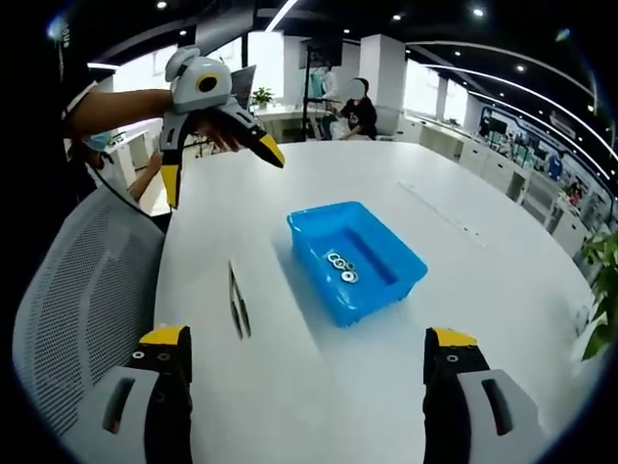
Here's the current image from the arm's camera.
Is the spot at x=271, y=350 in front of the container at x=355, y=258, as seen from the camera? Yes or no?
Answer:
yes
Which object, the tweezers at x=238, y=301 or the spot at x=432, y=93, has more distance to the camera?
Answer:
spot at x=432, y=93
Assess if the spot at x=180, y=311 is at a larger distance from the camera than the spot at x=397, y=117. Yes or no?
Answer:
no
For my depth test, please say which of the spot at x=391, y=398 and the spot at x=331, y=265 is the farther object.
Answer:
spot at x=331, y=265
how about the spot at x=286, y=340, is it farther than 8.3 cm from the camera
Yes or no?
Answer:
yes
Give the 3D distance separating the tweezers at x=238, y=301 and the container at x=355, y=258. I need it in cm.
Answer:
17.2
